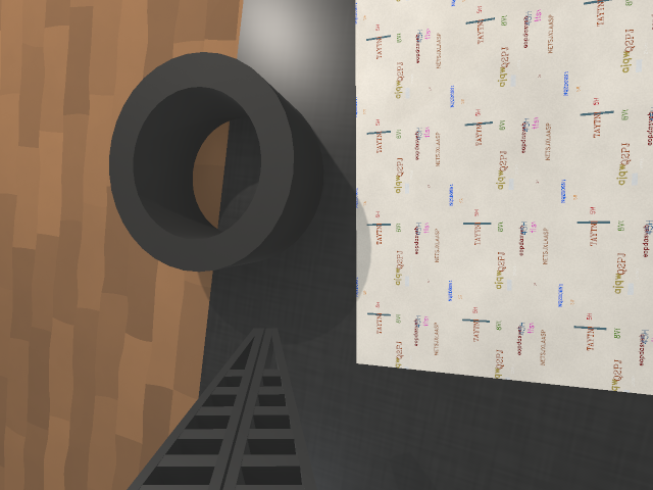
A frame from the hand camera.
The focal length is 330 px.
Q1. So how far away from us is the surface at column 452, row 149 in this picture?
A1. Depth: 17.8cm.

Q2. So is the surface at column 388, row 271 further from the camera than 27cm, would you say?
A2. no

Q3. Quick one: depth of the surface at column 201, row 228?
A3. Its depth is about 20.6cm.

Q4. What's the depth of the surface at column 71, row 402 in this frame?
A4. Roughly 26.9cm from the viewpoint.

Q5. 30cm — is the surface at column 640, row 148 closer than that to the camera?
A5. yes

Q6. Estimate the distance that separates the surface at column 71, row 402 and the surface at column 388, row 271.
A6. Around 27.8cm, point to point.

